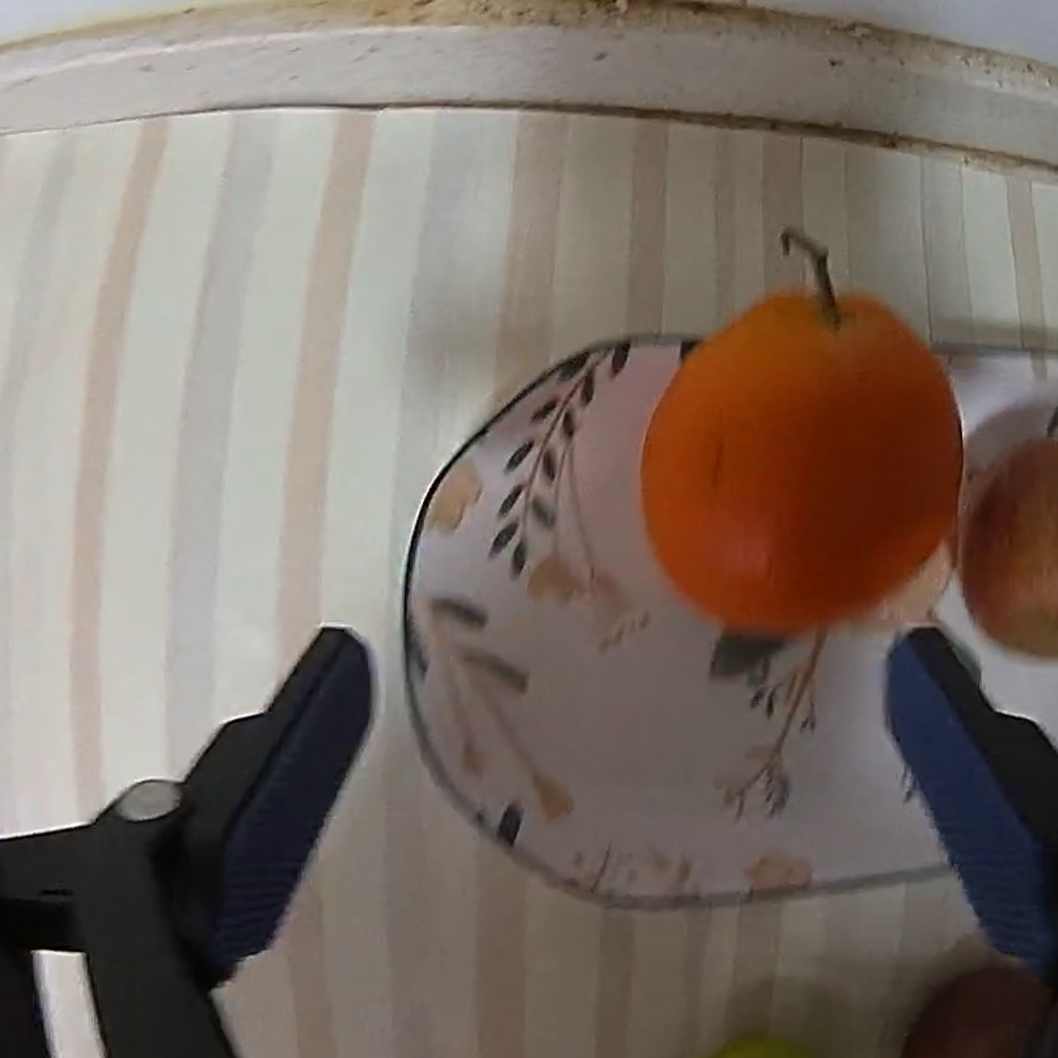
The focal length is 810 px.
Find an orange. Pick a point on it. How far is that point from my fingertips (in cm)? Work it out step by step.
Where the fingertips would meet: pixel (622, 628), depth ≈ 13.1 cm
Orange: pixel (800, 464), depth ≈ 16.0 cm
Forward = object depth − fingertip depth = 16.0 − 13.1 = 2.9 cm
Right of the fingertips ≈ 3.6 cm
Down from the fingertips ≈ -2.6 cm
Straight-line distance = √(forward² + right² + down²) = √(2.9² + 3.6² + (-2.6)²) = 5.3 cm
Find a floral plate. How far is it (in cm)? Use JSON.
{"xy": [566, 748], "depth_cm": 21.5}
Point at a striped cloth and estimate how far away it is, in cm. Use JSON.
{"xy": [94, 447], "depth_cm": 22.6}
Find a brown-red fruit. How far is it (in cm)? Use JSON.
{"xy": [973, 1049], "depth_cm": 17.7}
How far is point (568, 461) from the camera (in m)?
0.23
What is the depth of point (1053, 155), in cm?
26.5
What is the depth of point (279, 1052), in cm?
19.7
